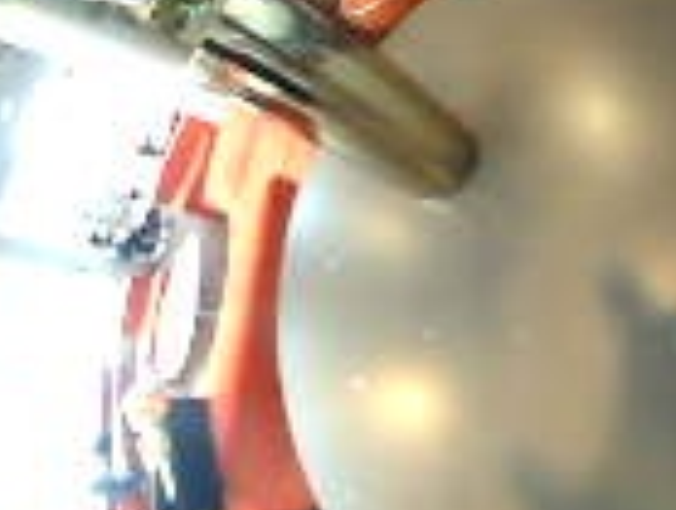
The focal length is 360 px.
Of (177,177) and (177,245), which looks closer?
(177,177)

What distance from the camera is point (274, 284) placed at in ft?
3.447

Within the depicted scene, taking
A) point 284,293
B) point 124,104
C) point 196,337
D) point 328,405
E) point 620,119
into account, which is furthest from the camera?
point 124,104

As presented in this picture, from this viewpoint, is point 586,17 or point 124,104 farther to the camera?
point 124,104

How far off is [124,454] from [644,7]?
15.765 ft

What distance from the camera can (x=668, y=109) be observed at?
20.8 cm

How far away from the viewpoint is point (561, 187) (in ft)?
0.905

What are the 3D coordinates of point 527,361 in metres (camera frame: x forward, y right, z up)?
(0.260, 0.152, -0.087)

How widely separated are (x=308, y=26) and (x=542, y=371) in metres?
0.319

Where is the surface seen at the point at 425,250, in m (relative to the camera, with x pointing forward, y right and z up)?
(0.385, 0.093, 0.006)

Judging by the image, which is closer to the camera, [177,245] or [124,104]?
[177,245]

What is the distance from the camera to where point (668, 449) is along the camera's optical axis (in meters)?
0.155

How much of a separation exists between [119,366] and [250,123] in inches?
127.39

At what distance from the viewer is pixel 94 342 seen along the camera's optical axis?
4307 mm

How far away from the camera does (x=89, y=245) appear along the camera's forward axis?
4.713 metres

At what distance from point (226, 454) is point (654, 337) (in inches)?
42.43

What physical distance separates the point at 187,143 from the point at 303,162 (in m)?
2.092

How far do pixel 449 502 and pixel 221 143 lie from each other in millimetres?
2655

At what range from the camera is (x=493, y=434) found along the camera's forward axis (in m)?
0.266

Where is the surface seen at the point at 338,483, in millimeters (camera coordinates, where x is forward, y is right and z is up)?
(401, -11, -278)

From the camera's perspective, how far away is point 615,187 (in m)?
0.236

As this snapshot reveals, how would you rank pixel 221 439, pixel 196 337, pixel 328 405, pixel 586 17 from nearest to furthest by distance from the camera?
pixel 586 17 < pixel 328 405 < pixel 221 439 < pixel 196 337

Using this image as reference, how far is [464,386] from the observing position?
11.91 inches
